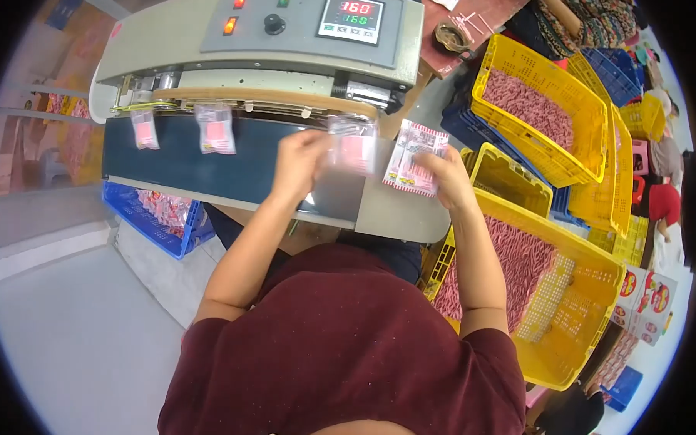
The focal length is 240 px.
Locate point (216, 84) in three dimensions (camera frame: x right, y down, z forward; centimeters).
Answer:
(-17.4, -17.7, 24.2)

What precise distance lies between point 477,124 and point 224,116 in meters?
0.865

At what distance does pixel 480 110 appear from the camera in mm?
664

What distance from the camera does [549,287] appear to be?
60.9 centimetres

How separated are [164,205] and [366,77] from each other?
1.003m

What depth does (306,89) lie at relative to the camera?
25.2cm

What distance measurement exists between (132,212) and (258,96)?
100.5cm

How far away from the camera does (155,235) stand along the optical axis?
735 mm

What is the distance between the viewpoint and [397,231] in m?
0.390

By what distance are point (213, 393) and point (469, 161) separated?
772mm

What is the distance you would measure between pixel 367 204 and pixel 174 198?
932 mm

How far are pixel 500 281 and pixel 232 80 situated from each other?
0.489m

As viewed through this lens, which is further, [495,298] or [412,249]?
[412,249]

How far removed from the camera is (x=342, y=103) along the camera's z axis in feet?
0.850

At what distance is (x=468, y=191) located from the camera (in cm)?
29.2

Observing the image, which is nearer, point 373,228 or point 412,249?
point 373,228

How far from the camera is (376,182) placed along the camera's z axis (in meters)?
0.366

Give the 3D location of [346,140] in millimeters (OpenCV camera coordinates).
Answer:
(-2, -108, 321)

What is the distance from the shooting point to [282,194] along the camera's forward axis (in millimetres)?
288

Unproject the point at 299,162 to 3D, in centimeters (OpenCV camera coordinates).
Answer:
(-6.3, -7.0, 29.3)
